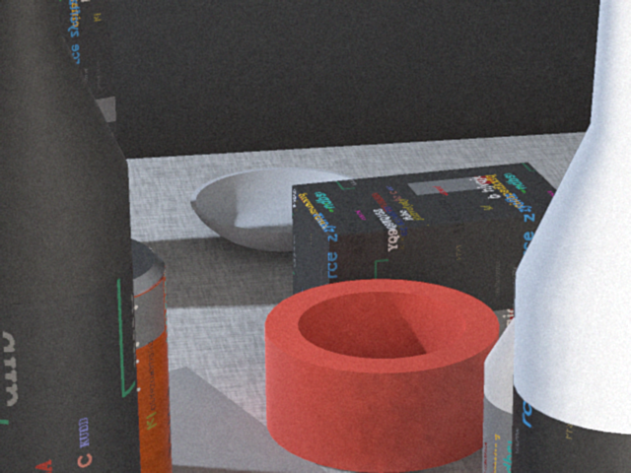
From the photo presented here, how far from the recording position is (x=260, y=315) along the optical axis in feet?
3.885

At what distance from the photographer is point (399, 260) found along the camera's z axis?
1.110m

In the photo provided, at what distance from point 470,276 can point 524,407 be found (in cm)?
38.4

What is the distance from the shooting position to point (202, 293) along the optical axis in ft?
3.978

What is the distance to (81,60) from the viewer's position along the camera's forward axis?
1.168 metres

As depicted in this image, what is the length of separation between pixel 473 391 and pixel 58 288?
26.7 cm

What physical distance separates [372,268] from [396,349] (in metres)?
0.041

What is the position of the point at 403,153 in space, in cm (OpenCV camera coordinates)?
(5.4, -5.1, 141.5)

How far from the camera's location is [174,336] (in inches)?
45.70

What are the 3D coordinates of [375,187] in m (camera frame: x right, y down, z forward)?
(0.030, -0.024, 1.156)

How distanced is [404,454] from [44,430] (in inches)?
9.03

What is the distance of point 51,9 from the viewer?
0.809 m

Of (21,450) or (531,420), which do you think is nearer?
(531,420)

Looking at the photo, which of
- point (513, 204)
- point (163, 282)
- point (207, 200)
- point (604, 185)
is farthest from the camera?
point (207, 200)

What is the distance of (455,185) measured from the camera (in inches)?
45.56

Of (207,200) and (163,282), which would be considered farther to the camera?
(207,200)

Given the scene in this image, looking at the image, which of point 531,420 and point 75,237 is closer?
point 531,420

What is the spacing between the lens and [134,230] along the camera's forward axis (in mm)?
1298

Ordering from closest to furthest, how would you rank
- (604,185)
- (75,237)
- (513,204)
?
(604,185) → (75,237) → (513,204)

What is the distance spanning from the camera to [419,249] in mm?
1110

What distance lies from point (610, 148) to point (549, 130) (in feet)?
2.627

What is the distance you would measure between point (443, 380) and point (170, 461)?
0.124m

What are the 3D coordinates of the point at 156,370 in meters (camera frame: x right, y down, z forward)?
(-0.066, 0.055, 0.959)
